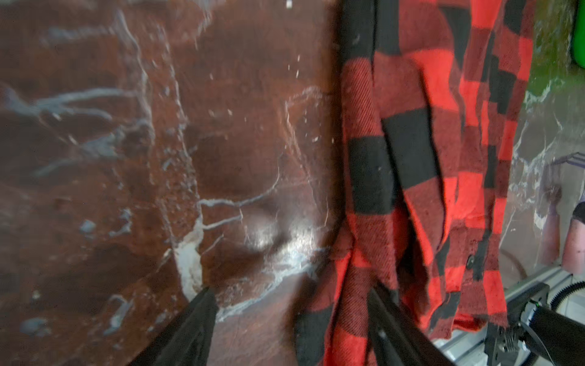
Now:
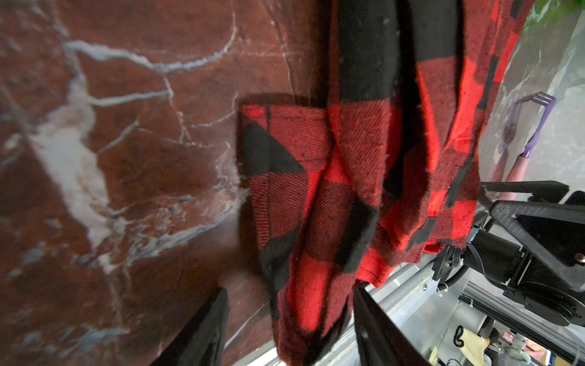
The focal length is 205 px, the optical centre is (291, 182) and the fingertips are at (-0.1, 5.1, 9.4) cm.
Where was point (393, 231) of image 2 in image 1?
[414, 311]
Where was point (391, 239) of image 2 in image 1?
[413, 318]
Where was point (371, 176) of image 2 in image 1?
[385, 266]
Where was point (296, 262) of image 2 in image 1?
[331, 337]
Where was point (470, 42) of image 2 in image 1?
[446, 166]
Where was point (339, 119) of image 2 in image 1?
[356, 224]
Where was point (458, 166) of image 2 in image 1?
[476, 241]
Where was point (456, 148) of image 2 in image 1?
[469, 225]
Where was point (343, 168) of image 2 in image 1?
[364, 257]
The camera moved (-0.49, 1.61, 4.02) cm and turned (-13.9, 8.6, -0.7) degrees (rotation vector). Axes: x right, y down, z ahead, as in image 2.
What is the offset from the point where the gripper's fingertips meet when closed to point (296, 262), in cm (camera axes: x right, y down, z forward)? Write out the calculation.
Same point in image 1: (331, 337)
Lens distortion: small
Corrected for the turn = (331, 337) rotated by (13.9, -8.6, 0.7) degrees = (295, 268)
Disparity in y = 268 − 262 = 6 px, too small to triangulate
Depth ≈ 10.1 cm
Right of the camera ≈ 0.3 cm
Down from the camera ≈ 3.7 cm
Offset = (right, down, depth) − fingertips = (0.3, 3.7, 10.1) − (-0.1, 5.1, 9.4) = (0.4, -1.4, 0.7) cm
Is that point where the fingertips would close? maybe
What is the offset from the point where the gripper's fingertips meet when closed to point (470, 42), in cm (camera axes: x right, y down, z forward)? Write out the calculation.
Same point in image 1: (446, 166)
Lens distortion: small, but non-square pixels can throw off triangulation
Depth ≈ 8.7 cm
Right of the camera ≈ 7.6 cm
Down from the camera ≈ -5.5 cm
Offset = (right, down, depth) − fingertips = (7.6, -5.5, 8.7) − (-0.1, 5.1, 9.4) = (7.7, -10.6, -0.7) cm
Is that point where the fingertips would close? no
